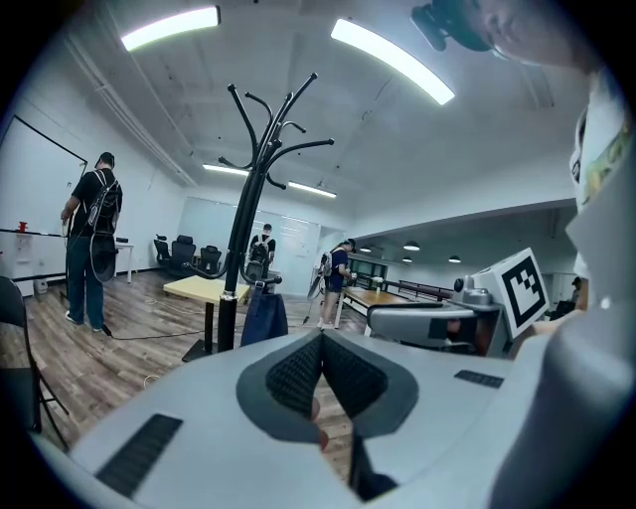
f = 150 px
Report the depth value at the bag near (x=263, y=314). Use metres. about 0.348 metres
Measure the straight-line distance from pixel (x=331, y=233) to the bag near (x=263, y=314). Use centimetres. about 434.4 centimetres
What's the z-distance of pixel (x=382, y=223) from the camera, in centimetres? about 350.0 centimetres
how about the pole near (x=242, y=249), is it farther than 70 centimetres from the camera no
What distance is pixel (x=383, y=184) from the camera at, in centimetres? about 353.3 centimetres
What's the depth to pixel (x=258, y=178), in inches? about 15.1 inches
